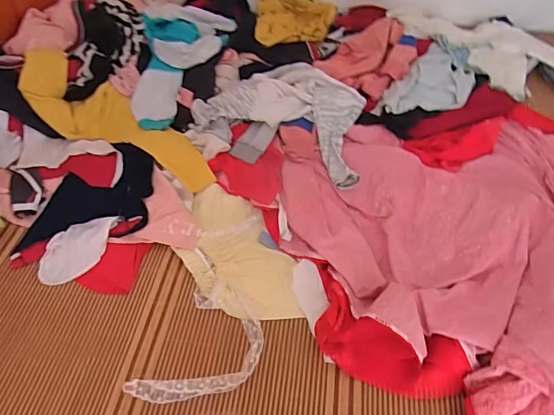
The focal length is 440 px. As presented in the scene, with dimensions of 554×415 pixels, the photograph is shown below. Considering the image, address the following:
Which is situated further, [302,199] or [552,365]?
[302,199]

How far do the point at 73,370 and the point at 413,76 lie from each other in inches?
45.02

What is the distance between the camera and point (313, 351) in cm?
84.8

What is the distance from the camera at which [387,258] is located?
95.3 cm

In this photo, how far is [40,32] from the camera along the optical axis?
4.250ft

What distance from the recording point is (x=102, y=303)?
35.98 inches

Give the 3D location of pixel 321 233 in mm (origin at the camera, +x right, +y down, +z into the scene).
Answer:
(98, 57, 962)

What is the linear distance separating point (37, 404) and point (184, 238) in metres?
0.418

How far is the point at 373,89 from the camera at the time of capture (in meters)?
1.250

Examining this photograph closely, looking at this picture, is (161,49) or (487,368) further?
(161,49)

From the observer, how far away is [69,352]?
0.845m

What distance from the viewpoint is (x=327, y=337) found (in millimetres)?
817

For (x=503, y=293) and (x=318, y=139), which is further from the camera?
(x=318, y=139)

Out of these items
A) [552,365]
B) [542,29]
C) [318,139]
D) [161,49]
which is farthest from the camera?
[542,29]

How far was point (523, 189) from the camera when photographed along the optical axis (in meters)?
1.114

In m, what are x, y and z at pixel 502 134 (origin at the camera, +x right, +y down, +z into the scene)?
(0.656, -0.212, 1.272)

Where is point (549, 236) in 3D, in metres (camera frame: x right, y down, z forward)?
(0.603, 0.063, 0.967)

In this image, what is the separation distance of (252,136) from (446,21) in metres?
1.018

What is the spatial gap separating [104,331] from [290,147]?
2.005 ft

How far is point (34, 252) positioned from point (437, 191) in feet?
3.162

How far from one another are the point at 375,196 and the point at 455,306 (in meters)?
0.326

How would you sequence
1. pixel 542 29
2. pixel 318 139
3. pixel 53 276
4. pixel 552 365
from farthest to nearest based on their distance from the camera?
1. pixel 542 29
2. pixel 318 139
3. pixel 53 276
4. pixel 552 365

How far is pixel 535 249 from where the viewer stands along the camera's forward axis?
95.9 cm
